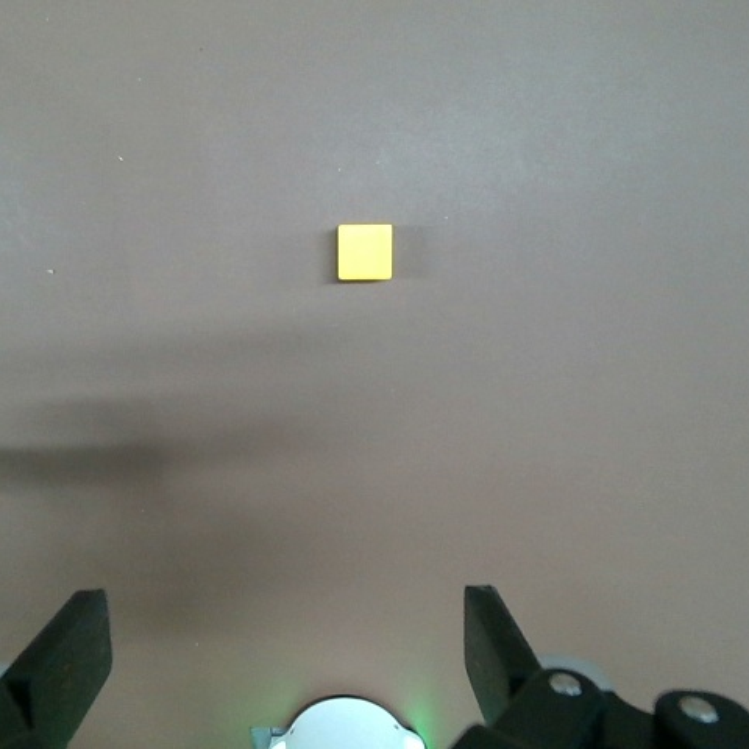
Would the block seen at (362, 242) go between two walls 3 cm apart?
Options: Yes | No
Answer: No
